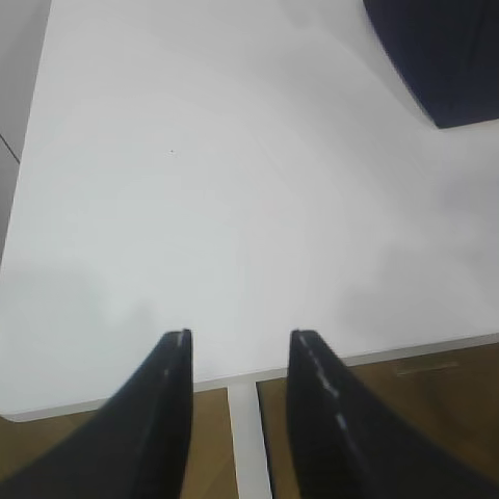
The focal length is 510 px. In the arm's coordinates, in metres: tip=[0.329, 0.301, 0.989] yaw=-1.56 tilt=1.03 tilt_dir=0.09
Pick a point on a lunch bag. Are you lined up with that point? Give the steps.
Lunch bag: at (464, 57)
Spot straight below the gripper: below the image
Offset right in the image ≈ 0.149 m
Offset up in the image ≈ 0.281 m
Image right, in the arm's axes = (cos(yaw), sin(yaw)) = (cos(-1.56), sin(-1.56)) = (0.011, -1.000)
Image up, in the arm's axes = (-sin(yaw), cos(yaw)) = (1.000, 0.011)
Move = offset right * image right + offset up * image up = 0.149 * (0.011, -1.000) + 0.281 * (1.000, 0.011) = (0.283, -0.146) m
New position = tip + move = (0.329, 0.301) + (0.283, -0.146) = (0.612, 0.155) m
Distance to move = sqrt(0.283^2 + (-0.146)^2) = 0.318 m
Lined up (within 0.02 m)? 0.318 >= 0.02, so no
